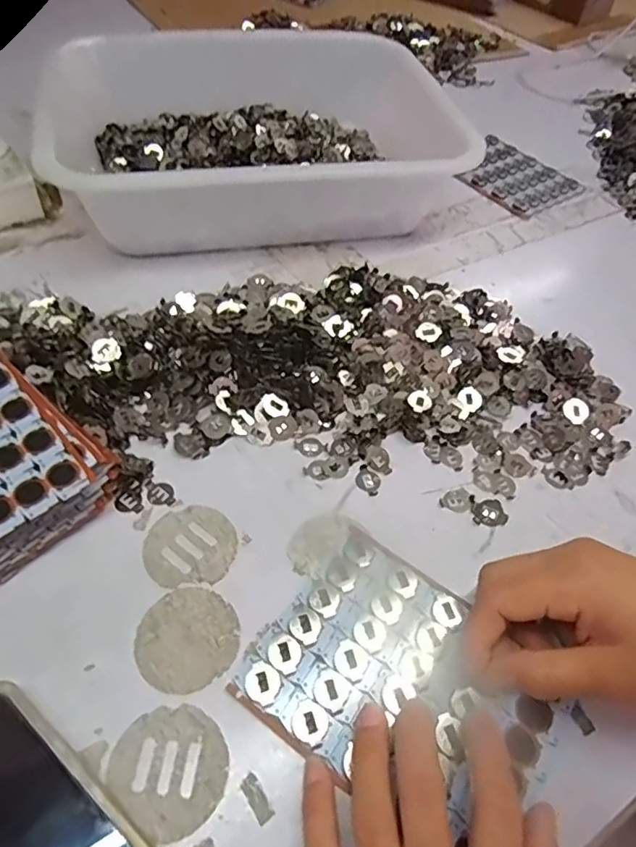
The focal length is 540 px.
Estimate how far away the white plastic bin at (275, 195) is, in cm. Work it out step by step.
Endpoints: (31, 158), (473, 126)
Real size: about 45.4 cm
Size in the image = sqrt((473 - 31)^2 + (158 - 126)^2) = 443 px
Distance from the camera = focal length * real size / size in the image = 540 * 45.4 / 443 = 55.3 cm
